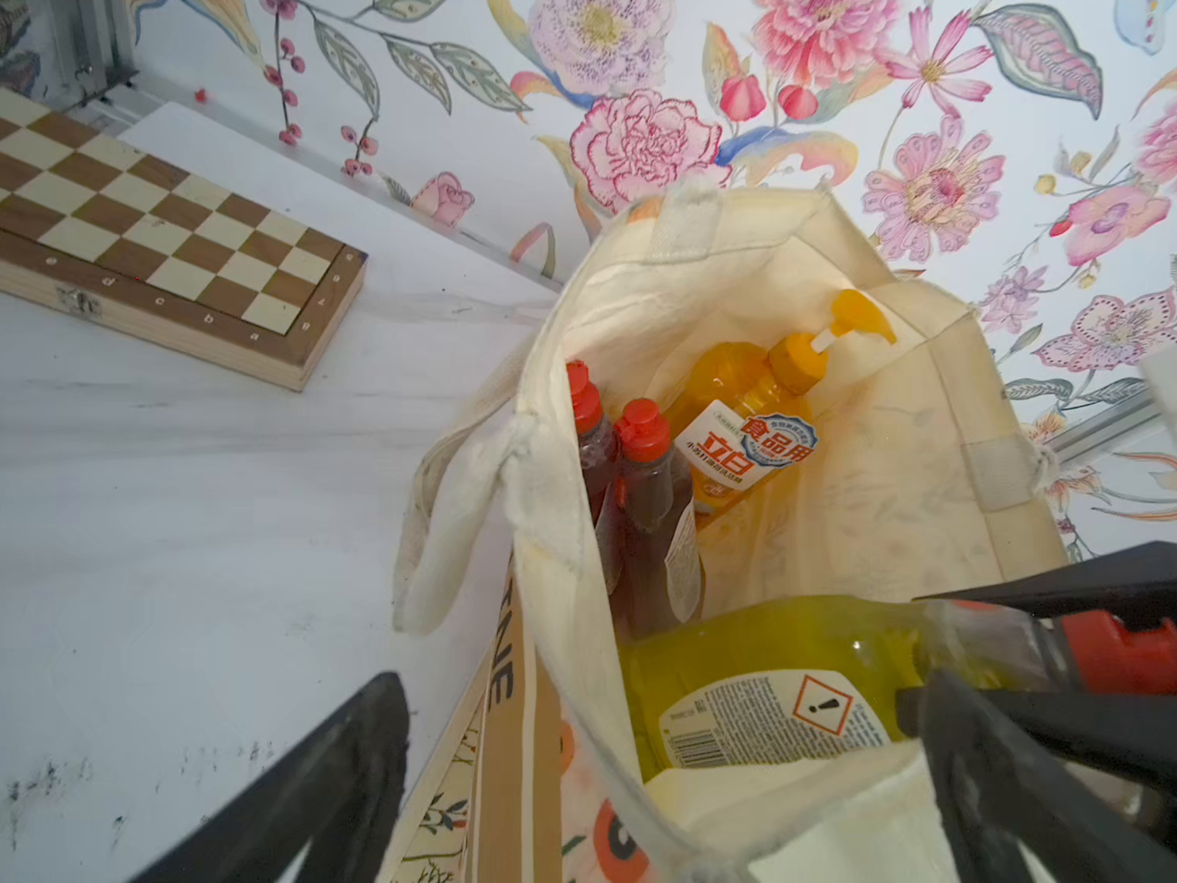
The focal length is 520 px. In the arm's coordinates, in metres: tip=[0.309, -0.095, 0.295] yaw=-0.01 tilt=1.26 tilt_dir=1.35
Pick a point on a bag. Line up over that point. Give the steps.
Bag: at (909, 510)
Going straight down, the gripper lands at: (372, 828)
Offset right in the image ~ 0.215 m
Offset up in the image ~ 0.138 m
Image right, in the arm's axes = (cos(yaw), sin(yaw)) = (cos(-0.01), sin(-0.01)) = (1.000, -0.010)
Image up, in the arm's axes = (-sin(yaw), cos(yaw)) = (0.010, 1.000)
Move = offset right * image right + offset up * image up = 0.215 * (1.000, -0.010) + 0.138 * (0.010, 1.000) = (0.216, 0.136) m
New position = tip + move = (0.309, -0.095) + (0.216, 0.136) = (0.525, 0.041) m
Length of the move = sqrt(0.216**2 + 0.136**2) = 0.255 m
Lined up before the move (within 0.02 m)? 0.255 >= 0.02, so no
